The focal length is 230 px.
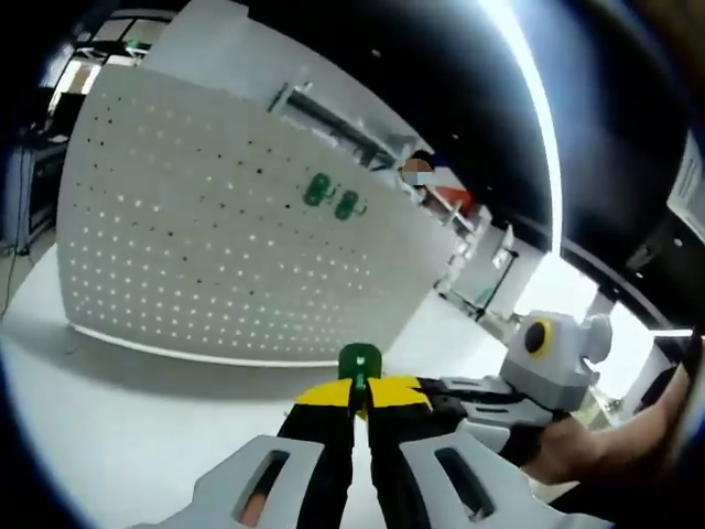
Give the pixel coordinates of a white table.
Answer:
(132, 430)

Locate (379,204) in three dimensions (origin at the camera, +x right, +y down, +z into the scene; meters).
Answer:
(0.035, -0.098, 0.343)

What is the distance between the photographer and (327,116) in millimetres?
2056

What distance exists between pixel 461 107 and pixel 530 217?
2839 millimetres

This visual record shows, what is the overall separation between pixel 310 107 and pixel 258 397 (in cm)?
249.5

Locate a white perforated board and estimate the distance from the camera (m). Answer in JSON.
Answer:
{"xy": [187, 243], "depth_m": 0.224}

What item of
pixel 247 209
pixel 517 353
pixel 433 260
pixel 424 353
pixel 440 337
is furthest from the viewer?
pixel 440 337

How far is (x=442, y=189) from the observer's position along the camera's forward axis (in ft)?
12.47

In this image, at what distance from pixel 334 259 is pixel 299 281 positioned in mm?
62

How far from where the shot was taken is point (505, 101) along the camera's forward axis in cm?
158.6

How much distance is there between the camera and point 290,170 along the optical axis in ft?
0.82

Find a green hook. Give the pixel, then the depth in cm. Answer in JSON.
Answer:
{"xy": [359, 360], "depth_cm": 12.0}

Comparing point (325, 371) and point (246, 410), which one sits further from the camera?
point (325, 371)

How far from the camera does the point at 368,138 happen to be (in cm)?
230.7

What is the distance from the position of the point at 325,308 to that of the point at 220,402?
0.24 metres

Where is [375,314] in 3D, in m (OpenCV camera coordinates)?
(0.039, 0.093, 0.477)

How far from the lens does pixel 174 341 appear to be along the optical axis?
0.27 meters

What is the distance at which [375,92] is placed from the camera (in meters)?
2.46

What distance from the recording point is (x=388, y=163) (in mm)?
2891
